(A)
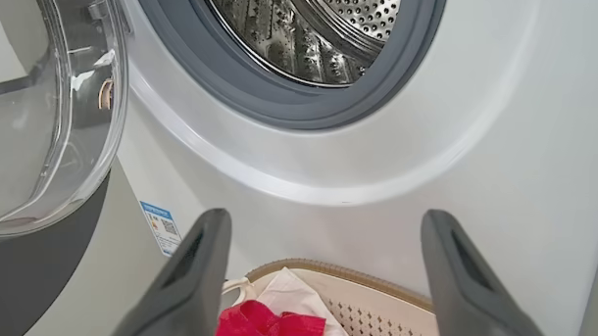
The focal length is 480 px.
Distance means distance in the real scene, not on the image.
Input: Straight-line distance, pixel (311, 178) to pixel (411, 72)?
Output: The distance separating pixel (311, 178) and pixel (411, 72) is roughly 17.3 centimetres.
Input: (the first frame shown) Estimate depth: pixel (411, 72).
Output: The depth of pixel (411, 72) is 40.0 centimetres.
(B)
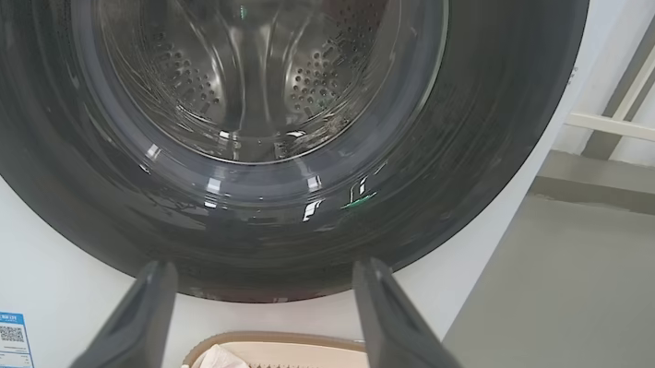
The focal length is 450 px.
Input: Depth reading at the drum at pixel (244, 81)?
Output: The drum at pixel (244, 81) lies at roughly 42.9 centimetres from the camera.
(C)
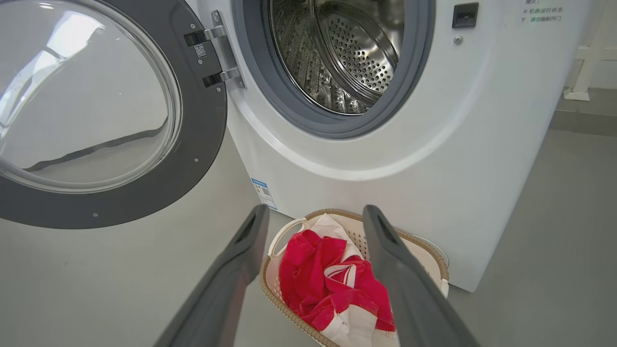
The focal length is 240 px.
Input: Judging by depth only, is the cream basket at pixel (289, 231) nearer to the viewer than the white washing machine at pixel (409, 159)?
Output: No.
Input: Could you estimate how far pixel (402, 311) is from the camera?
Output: Pixel (402, 311) sits 6.9 centimetres from the camera.
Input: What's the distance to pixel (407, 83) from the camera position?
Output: The depth of pixel (407, 83) is 30.9 centimetres.
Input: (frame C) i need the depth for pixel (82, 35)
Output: Along the camera's viewing axis, pixel (82, 35) is 32.9 centimetres out.
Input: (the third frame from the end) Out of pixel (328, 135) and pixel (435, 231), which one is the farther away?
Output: Of pixel (328, 135) and pixel (435, 231), the one sitting further away is pixel (328, 135).
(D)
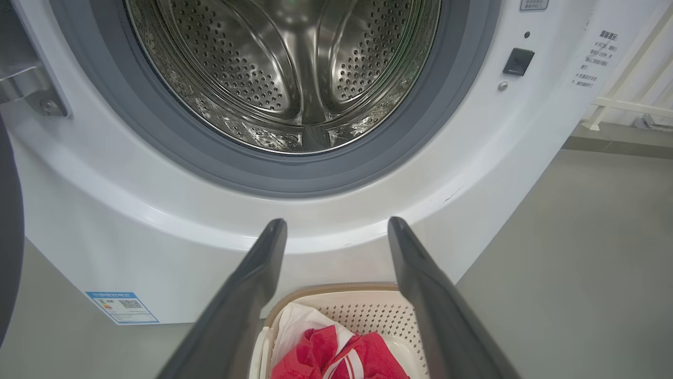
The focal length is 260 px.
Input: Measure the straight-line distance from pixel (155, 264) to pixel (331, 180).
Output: From pixel (155, 264) to pixel (331, 180) it is 25.4 centimetres.
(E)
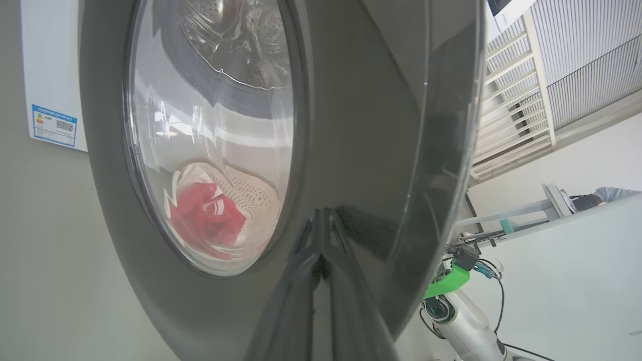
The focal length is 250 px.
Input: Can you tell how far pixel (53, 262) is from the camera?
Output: The picture puts pixel (53, 262) at a depth of 46.7 centimetres.
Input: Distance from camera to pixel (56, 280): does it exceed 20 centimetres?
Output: Yes.
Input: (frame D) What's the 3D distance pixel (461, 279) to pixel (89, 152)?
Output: The straight-line distance between pixel (461, 279) and pixel (89, 152) is 69.5 centimetres.
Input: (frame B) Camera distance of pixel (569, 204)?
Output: The estimated depth of pixel (569, 204) from the camera is 155.8 centimetres.
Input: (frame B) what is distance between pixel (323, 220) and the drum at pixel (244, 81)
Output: Measured in 3D, the distance from pixel (323, 220) to the drum at pixel (244, 81) is 15.3 centimetres.
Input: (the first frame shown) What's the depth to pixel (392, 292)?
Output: Relative to the camera, pixel (392, 292) sits at a depth of 51.1 centimetres.
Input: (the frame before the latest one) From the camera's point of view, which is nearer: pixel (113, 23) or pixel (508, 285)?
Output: From the camera's viewpoint, the closer of pixel (113, 23) and pixel (508, 285) is pixel (113, 23).
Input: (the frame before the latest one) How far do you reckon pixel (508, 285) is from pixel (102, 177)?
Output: The Euclidean distance from pixel (508, 285) to pixel (102, 177) measures 79.2 centimetres.
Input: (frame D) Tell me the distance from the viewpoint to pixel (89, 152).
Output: The distance from the camera to pixel (89, 152) is 23.3 centimetres.
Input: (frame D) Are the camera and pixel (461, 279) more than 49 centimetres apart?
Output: Yes.
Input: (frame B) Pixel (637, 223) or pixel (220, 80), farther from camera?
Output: Comparing pixel (637, 223) with pixel (220, 80), the object at greater depth is pixel (637, 223).
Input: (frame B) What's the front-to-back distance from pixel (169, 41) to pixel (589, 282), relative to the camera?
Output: With pixel (169, 41) set to zero depth, pixel (589, 282) sits at 74.4 centimetres.
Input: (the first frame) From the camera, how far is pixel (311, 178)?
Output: Pixel (311, 178) is at a depth of 52.4 centimetres.
